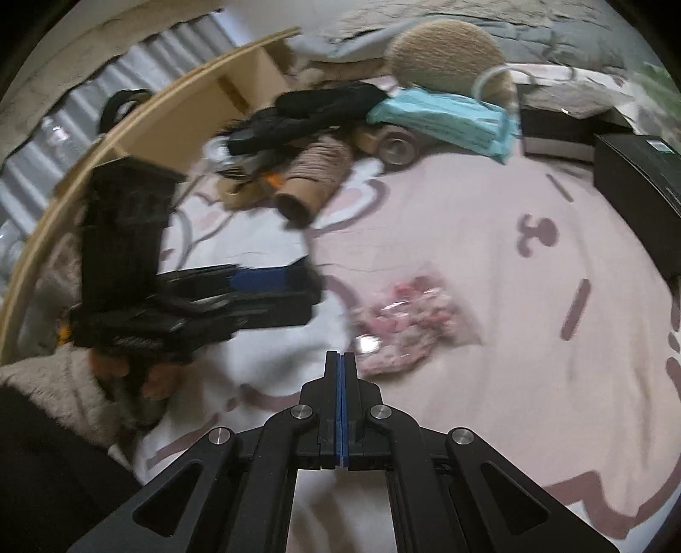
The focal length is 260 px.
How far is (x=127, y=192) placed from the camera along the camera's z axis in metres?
0.103

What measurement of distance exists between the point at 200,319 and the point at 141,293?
7.2cm

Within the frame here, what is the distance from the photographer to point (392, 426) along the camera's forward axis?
0.234 feet

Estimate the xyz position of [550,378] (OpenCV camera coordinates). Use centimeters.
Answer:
(8.9, 3.7, 8.2)

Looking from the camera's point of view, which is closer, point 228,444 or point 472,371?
point 228,444

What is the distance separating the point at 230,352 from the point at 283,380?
6.0 centimetres

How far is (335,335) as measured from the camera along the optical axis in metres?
0.151

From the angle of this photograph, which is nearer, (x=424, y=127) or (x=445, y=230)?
(x=445, y=230)

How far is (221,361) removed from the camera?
180 mm

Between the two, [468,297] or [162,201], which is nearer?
[468,297]

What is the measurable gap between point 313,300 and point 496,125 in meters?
0.219

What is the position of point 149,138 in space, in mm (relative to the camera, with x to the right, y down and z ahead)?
(-665, -529, 599)

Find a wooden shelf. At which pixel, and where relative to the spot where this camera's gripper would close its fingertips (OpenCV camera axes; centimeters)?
(170, 111), offset (-62.2, -68.8, 48.5)

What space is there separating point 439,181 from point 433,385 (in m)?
0.164

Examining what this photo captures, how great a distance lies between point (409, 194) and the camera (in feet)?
0.660

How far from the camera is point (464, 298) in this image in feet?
0.415

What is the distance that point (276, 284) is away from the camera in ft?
0.587

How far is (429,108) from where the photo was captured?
191 millimetres

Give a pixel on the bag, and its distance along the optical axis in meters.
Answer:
(404, 327), 0.130 meters
